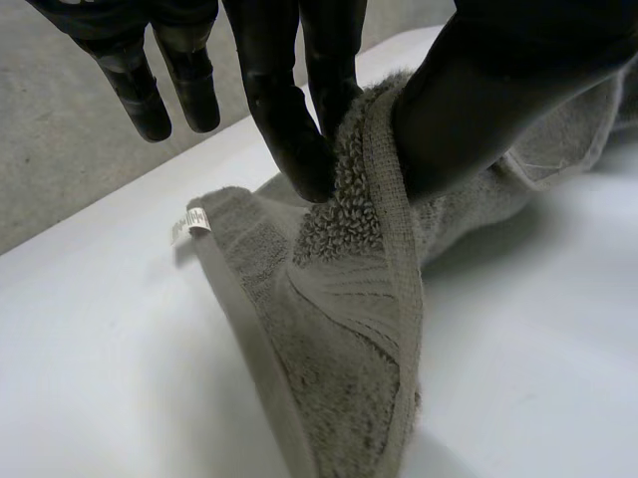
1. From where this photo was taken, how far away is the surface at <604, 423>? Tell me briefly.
The surface at <604, 423> appears at a camera distance of 165 millimetres.
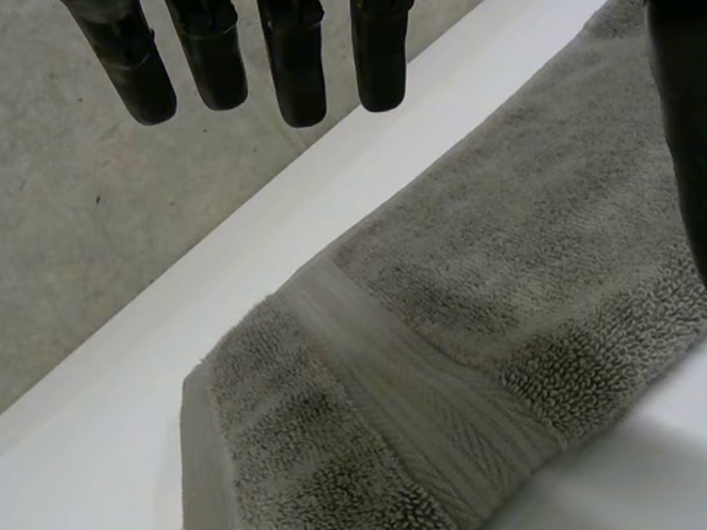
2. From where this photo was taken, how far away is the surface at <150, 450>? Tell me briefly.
The surface at <150, 450> appears at a camera distance of 325 millimetres.
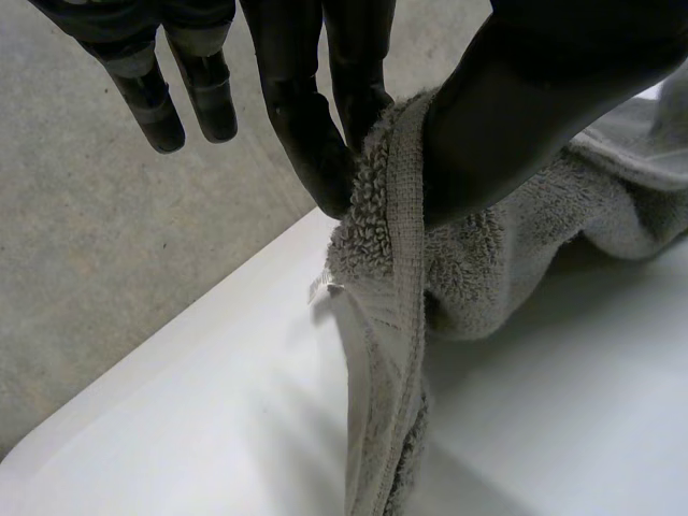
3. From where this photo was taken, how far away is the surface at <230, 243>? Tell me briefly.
The surface at <230, 243> appears at a camera distance of 699 millimetres.
